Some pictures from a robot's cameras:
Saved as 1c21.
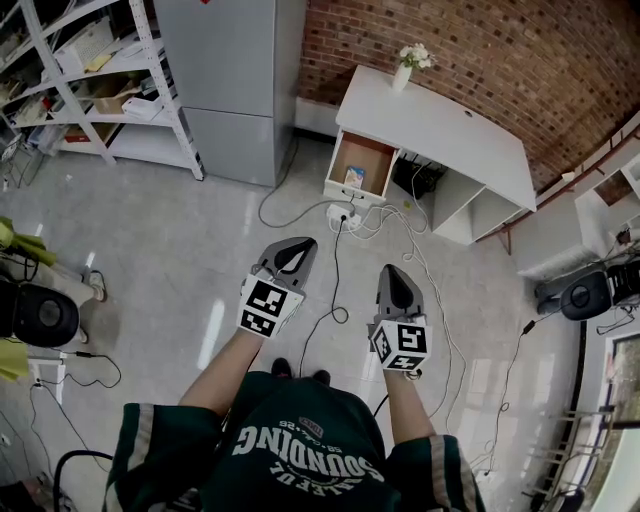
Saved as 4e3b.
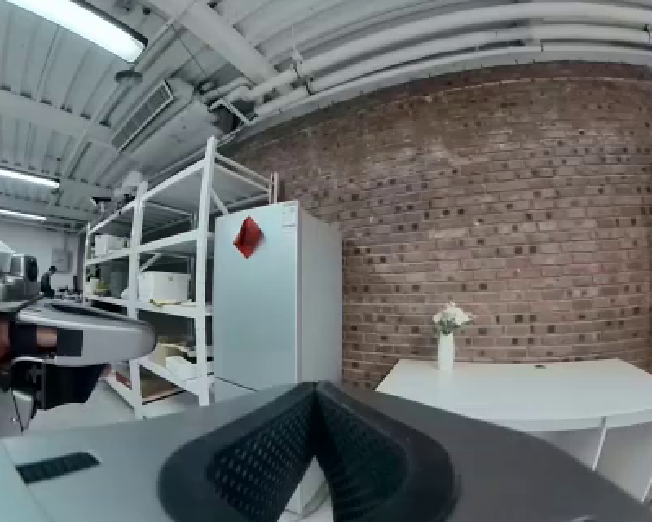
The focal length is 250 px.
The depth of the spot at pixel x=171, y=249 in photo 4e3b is 150 cm.
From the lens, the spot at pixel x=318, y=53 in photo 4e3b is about 154 cm away.
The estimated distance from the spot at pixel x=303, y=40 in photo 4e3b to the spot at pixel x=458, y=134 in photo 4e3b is 127 cm.
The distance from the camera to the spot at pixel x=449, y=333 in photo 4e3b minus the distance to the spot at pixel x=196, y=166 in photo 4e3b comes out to -24 cm.
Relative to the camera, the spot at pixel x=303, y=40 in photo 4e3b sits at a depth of 144 cm.
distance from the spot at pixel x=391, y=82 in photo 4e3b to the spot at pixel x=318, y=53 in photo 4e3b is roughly 60 cm
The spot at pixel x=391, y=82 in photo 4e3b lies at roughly 147 cm from the camera.
